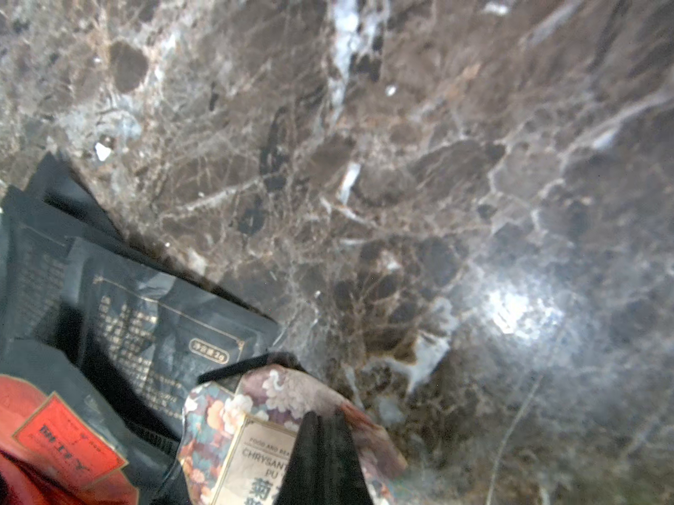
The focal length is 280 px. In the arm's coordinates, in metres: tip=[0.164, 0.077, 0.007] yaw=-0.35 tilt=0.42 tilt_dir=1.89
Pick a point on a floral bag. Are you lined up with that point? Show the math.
Floral bag: pixel (221, 420)
Spot straight below the gripper: (322, 415)
Gap right in the image ≈ -0.034 m
Gap up in the image ≈ -0.003 m
Image right, in the arm's axes = (cos(yaw), sin(yaw)) = (cos(-0.35), sin(-0.35)) = (0.939, -0.343)
Image up, in the arm's axes = (-sin(yaw), cos(yaw)) = (0.343, 0.939)
Move = gap right × image right + gap up × image up = -0.034 × (0.939, -0.343) + (-0.003) × (0.343, 0.939) = (-0.033, 0.009) m
New position = tip + move = (0.164, 0.077) + (-0.033, 0.009) = (0.131, 0.086) m
Length of the move = √((-0.033)² + 0.009²) = 0.034 m
Lined up (within 0.02 m)? 0.034 ≥ 0.02, so no
